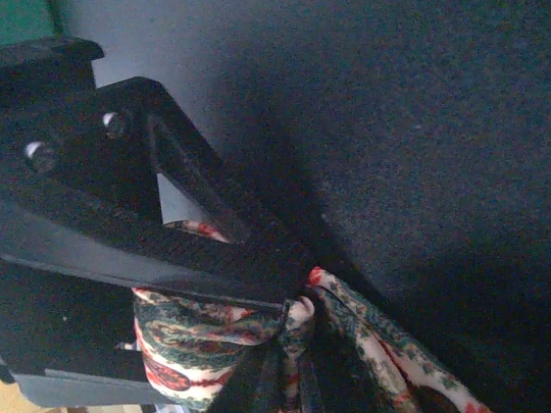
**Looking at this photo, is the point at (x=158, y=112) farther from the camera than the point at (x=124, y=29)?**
No.

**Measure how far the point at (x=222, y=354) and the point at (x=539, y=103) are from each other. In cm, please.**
It comes to 7.4cm.

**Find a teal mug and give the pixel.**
I can't find the teal mug in this picture.

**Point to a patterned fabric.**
(x=192, y=347)

